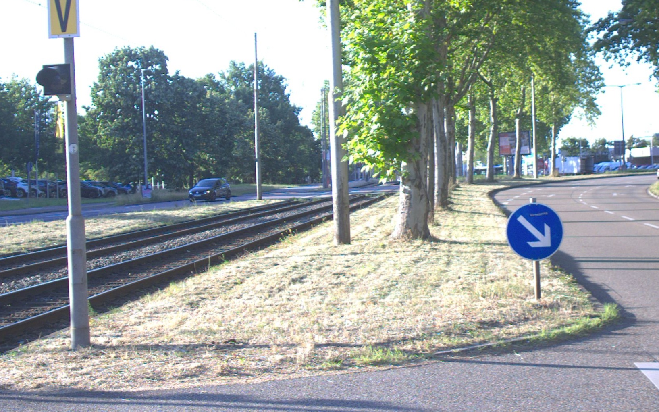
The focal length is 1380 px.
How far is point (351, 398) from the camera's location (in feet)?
30.6

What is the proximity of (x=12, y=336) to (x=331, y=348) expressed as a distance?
4.82 metres

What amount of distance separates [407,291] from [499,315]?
3.75 meters

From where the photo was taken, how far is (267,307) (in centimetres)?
1535

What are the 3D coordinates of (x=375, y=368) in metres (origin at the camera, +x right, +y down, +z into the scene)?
(0.35, 1.25, 10.70)

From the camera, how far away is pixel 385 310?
1451 centimetres

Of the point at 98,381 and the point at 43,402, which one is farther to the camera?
the point at 98,381

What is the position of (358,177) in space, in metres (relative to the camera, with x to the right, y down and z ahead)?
(0.58, -0.56, 27.10)

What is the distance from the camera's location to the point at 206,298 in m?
16.8

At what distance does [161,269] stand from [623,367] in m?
15.9

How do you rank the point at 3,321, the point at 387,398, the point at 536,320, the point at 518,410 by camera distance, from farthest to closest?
the point at 3,321
the point at 536,320
the point at 387,398
the point at 518,410

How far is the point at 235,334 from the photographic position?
12643mm

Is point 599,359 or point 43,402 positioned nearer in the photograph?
point 43,402

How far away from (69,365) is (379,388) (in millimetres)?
2735

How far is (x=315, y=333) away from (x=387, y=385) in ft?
7.73

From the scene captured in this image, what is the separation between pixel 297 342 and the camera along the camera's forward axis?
11639 mm

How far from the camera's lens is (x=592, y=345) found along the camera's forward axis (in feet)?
39.7

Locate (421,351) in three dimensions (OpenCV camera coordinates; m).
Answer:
(0.75, 1.17, 11.22)

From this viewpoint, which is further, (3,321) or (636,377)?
(3,321)

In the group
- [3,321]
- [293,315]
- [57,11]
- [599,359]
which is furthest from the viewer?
[3,321]

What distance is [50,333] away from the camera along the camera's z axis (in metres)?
15.0

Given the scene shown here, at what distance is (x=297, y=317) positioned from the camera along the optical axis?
1406cm

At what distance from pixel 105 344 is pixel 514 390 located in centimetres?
443
